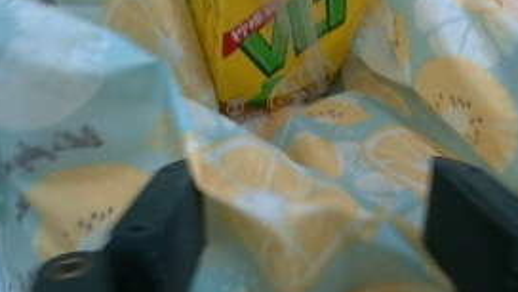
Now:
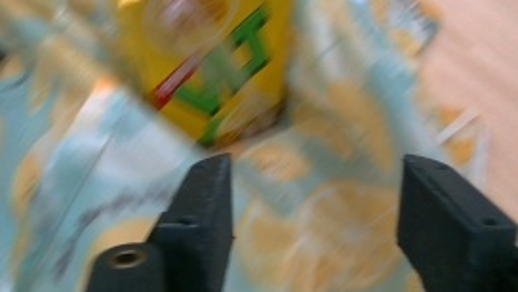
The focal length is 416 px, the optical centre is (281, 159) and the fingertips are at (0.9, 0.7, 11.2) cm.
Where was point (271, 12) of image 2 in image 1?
out of view
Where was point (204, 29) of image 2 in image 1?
out of view
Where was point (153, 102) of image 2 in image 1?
[221, 47]
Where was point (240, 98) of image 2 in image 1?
[302, 60]
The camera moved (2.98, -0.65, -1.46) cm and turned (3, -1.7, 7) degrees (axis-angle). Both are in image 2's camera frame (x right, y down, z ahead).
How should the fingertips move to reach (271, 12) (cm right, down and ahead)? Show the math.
Same point in image 1: out of view, so can't triangulate
Depth by eye ≈ 16.5 cm
Right of the camera = (x - centre x) * depth / focal length = (271 - 281) * 16.5 / 416 = -0.4 cm
Down from the camera = (y - centre y) * depth / focal length = (12 - 159) * 16.5 / 416 = -5.8 cm
From the fingertips = (right, down, depth) - fingertips = (-0.4, -5.8, 16.5) - (0.9, 0.7, 11.2) = (-1.3, -6.5, 5.3) cm
Would closing now pinch that exact spot? no
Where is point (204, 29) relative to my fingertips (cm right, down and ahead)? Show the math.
Same point in image 1: out of view, so can't triangulate
Depth by eye ≈ 15.2 cm
Right of the camera = (x - centre x) * depth / focal length = (204 - 281) * 15.2 / 416 = -2.8 cm
Down from the camera = (y - centre y) * depth / focal length = (29 - 159) * 15.2 / 416 = -4.8 cm
From the fingertips = (right, down, depth) - fingertips = (-2.8, -4.8, 15.2) - (0.9, 0.7, 11.2) = (-3.7, -5.5, 4.0) cm
Would closing now pinch that exact spot? no
